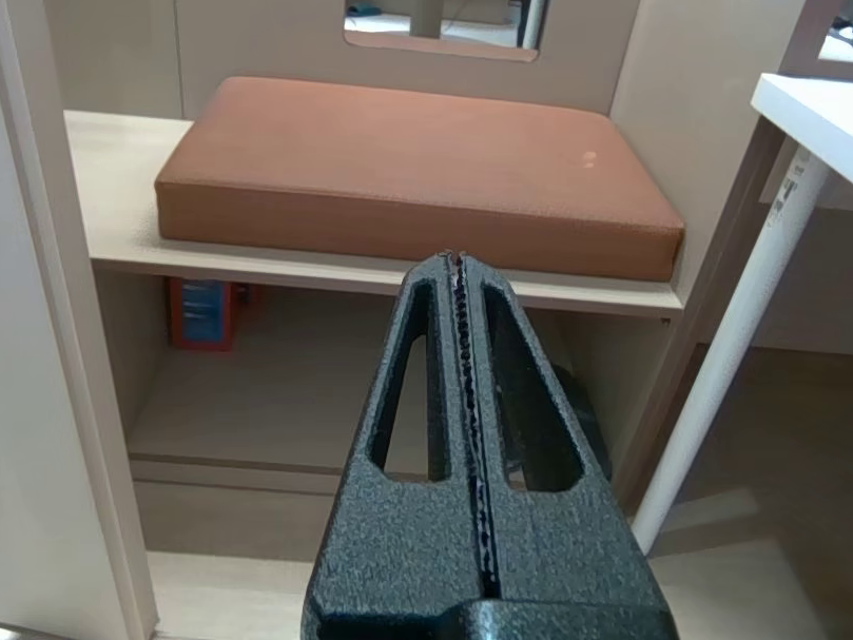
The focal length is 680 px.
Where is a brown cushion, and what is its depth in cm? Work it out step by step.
Location: (415, 169)
Edges: (171, 154), (664, 197)
Size in the image = √((664 - 171)² + (197 - 154)²) = 495 px
Real size ≈ 68.1 cm
Distance from the camera = focal length · real size / size in the image = 680 · 68.1 / 495 = 93.6 cm
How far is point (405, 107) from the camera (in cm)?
114.7
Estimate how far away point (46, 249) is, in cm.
54.5
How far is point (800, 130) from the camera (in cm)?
64.8
